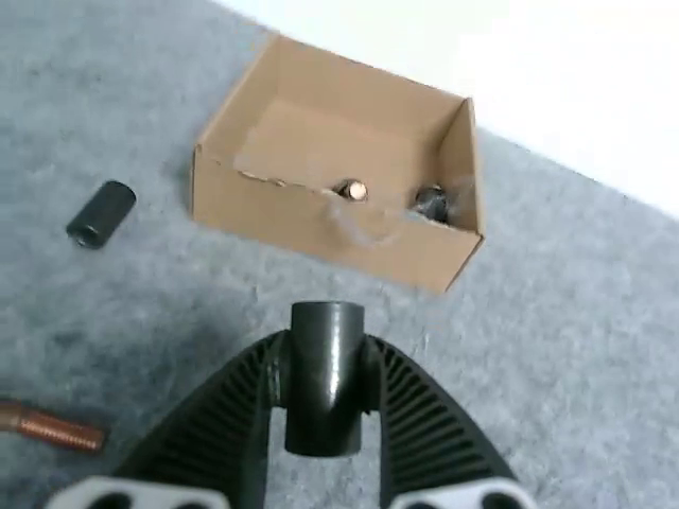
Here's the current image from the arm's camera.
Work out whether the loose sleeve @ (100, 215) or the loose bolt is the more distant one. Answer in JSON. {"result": "loose sleeve"}
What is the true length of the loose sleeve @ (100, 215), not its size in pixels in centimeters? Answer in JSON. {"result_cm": 4}
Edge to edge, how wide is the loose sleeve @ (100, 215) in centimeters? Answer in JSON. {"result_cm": 2}
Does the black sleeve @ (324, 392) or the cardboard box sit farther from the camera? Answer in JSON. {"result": "cardboard box"}
